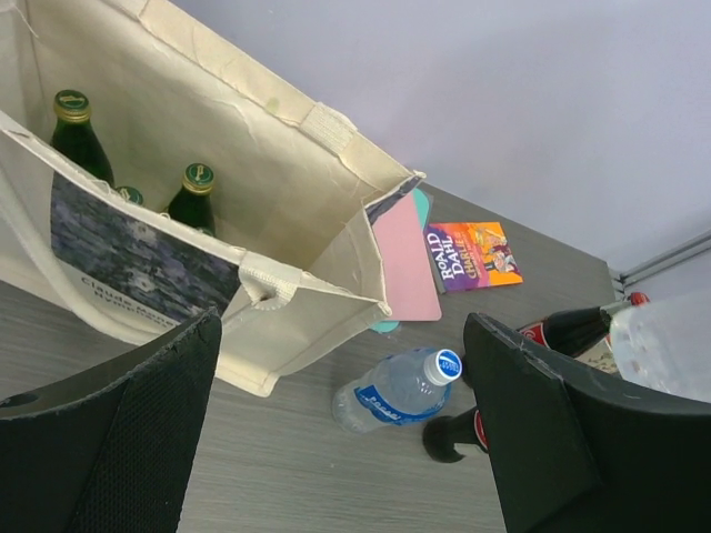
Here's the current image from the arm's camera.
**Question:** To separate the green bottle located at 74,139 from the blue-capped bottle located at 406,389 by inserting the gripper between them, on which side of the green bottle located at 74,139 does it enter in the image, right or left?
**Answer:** right

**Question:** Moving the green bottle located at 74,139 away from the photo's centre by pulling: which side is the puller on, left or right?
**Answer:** left

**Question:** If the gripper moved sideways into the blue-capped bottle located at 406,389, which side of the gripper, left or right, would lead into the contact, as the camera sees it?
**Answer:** right

